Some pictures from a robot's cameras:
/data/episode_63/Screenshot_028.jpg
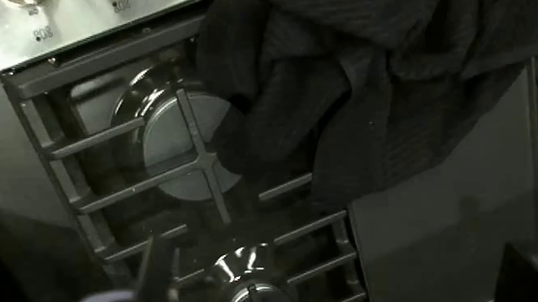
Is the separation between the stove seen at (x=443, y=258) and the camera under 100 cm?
yep
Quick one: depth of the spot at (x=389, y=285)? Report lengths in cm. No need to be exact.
Estimated at 67 cm.
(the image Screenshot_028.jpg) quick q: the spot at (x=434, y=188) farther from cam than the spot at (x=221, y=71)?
yep
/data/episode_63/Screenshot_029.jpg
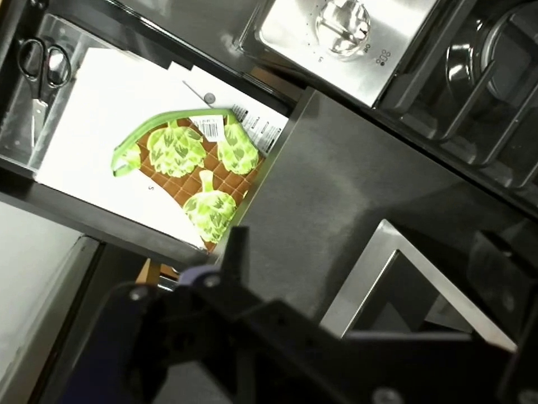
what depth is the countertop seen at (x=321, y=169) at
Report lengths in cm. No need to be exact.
It's roughly 48 cm from the lens.
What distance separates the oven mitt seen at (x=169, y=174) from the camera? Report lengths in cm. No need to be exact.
Its depth is about 56 cm.
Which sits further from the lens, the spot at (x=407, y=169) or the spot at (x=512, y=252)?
The farther one is the spot at (x=407, y=169).
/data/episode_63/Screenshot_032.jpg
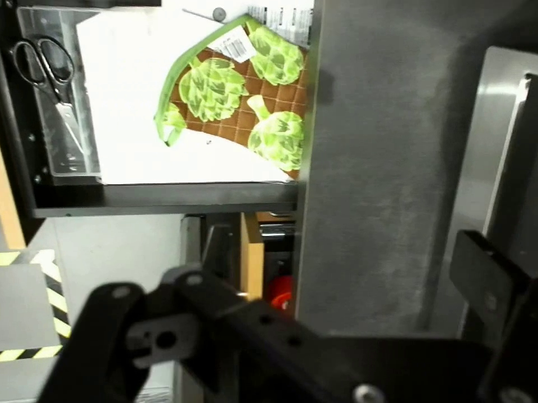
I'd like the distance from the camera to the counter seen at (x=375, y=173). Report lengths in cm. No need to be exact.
It's 44 cm away.
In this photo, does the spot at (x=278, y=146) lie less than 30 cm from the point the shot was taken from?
nope
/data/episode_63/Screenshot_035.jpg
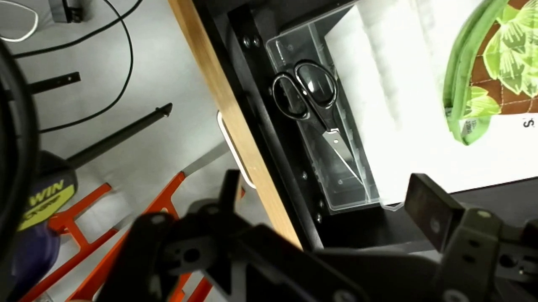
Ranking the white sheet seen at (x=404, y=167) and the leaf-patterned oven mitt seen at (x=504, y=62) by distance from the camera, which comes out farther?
That would be the white sheet.
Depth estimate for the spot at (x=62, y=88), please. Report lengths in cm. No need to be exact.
132 cm or so.
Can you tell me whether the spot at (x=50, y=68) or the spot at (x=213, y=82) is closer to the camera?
That's the spot at (x=213, y=82).
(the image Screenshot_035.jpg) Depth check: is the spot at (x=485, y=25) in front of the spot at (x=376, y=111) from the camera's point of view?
yep
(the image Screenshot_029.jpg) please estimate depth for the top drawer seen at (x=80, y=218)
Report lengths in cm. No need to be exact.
Its depth is about 54 cm.
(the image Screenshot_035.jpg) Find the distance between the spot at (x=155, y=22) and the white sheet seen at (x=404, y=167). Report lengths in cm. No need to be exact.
My estimate is 107 cm.
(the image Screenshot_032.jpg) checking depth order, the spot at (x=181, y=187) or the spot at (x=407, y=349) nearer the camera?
The closer one is the spot at (x=407, y=349).
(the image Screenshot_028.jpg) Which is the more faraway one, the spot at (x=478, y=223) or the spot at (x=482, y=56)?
Probably the spot at (x=478, y=223).
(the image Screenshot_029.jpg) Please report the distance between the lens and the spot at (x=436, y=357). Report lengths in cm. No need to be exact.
About 9 cm.
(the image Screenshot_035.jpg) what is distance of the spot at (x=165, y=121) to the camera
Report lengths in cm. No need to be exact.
I'd estimate 125 cm.
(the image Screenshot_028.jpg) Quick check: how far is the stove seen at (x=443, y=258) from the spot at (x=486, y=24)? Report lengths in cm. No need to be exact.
Straight line: 28 cm.
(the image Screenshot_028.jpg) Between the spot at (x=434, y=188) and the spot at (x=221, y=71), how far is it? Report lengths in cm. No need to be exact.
Somewhere around 28 cm.
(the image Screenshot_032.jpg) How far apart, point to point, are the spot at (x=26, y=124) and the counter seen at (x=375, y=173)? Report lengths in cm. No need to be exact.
It's about 39 cm.
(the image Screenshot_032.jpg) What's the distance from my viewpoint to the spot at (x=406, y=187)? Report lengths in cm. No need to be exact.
About 45 cm from the camera.
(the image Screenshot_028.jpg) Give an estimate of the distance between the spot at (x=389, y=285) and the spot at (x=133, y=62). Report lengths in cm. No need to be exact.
roughly 37 cm
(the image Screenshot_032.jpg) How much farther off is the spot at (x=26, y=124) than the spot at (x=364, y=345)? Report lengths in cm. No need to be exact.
Roughly 37 cm.
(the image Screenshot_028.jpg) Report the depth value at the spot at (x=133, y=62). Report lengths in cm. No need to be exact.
Looks like 50 cm.
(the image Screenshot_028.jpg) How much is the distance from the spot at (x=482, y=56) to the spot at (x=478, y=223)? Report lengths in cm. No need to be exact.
The distance is about 23 cm.
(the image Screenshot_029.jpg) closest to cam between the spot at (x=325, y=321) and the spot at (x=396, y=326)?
That's the spot at (x=396, y=326).
